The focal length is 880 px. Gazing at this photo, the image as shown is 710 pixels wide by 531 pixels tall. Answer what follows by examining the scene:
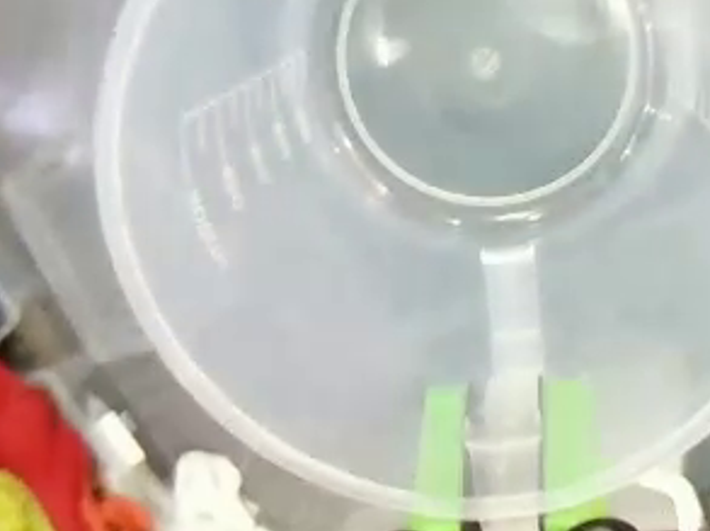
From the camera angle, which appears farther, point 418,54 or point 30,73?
point 30,73

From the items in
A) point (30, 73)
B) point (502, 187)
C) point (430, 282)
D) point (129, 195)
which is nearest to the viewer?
point (129, 195)

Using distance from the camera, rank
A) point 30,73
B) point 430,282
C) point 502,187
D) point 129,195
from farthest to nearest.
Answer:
point 30,73
point 502,187
point 430,282
point 129,195

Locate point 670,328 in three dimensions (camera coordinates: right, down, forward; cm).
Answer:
(4.7, 1.0, 12.7)

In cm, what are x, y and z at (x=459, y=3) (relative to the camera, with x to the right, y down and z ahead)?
(2.2, -5.7, 18.6)

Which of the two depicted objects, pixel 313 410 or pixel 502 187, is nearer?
pixel 313 410

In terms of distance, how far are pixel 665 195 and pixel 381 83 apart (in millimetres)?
71

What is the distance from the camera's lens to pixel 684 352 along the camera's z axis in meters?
0.12

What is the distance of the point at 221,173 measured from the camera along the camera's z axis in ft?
0.46

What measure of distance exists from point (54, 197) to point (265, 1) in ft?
4.86

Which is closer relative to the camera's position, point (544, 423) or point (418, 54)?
point (544, 423)

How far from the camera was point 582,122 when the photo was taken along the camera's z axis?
192mm

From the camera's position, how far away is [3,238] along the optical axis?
1.51 m

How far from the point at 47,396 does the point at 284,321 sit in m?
1.44

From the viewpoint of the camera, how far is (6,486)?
1.40 metres

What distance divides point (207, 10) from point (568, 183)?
0.348 ft

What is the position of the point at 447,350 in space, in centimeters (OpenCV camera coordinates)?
(1.6, 1.5, 15.2)

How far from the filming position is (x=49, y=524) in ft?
4.58

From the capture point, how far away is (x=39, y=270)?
5.130 feet

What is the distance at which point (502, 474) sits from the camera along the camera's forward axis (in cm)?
11.9

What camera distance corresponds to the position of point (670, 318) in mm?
129

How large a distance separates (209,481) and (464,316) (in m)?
1.48

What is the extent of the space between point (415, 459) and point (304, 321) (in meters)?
0.03
